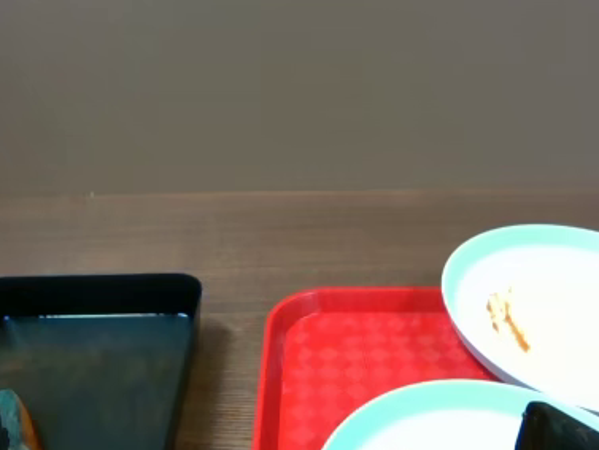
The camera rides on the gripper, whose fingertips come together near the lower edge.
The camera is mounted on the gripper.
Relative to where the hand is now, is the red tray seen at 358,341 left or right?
Right.
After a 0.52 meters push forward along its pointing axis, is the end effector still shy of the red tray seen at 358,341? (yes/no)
No.
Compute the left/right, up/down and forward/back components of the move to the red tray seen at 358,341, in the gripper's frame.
Right 0.071 meters, down 0.149 meters, forward 0.233 meters.
